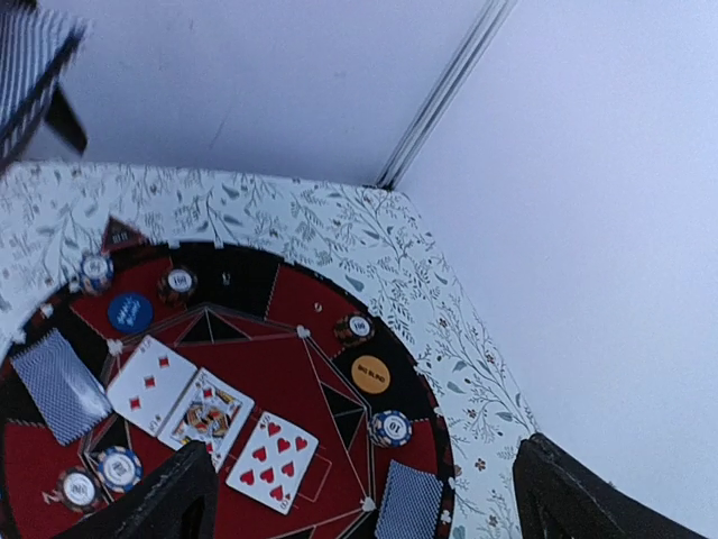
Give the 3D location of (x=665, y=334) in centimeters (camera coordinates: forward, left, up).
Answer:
(34.7, -36.0, -7.9)

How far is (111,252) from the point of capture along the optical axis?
37.3 centimetres

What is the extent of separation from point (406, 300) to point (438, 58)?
0.416m

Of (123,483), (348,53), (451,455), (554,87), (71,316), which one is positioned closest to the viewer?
(123,483)

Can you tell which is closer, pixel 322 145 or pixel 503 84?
pixel 503 84

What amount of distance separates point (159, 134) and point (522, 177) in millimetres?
560

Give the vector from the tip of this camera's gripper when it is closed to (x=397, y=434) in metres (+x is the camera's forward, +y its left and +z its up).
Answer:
(0.277, -0.037, -0.120)

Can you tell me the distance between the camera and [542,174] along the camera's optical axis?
496mm

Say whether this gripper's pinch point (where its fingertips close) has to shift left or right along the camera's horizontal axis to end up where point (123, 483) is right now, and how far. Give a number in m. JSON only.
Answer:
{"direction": "left", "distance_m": 0.197}

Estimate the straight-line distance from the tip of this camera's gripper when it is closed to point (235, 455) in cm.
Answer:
26.9

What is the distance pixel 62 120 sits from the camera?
0.112 m

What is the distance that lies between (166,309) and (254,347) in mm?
103

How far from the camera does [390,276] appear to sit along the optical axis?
1.848 feet

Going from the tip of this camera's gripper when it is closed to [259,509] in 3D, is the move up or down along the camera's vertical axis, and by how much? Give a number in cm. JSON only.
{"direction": "down", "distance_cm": 15.9}

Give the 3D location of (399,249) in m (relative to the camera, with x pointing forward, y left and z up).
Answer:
(0.615, -0.063, 0.028)

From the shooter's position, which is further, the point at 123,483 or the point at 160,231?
the point at 160,231

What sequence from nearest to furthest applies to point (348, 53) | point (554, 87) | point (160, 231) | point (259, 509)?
point (259, 509) < point (160, 231) < point (554, 87) < point (348, 53)

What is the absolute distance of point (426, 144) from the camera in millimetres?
696

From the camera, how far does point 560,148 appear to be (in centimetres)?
46.7

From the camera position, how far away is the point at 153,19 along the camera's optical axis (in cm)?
38.0

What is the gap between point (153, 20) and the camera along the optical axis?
0.382 m

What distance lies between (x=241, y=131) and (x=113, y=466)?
51.3 cm

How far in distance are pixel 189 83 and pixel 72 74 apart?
179 millimetres

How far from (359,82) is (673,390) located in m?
0.637

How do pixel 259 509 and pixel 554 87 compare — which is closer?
pixel 259 509

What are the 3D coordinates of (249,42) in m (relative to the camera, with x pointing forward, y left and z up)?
(0.465, 0.158, 0.320)

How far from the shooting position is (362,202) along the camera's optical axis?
660 mm
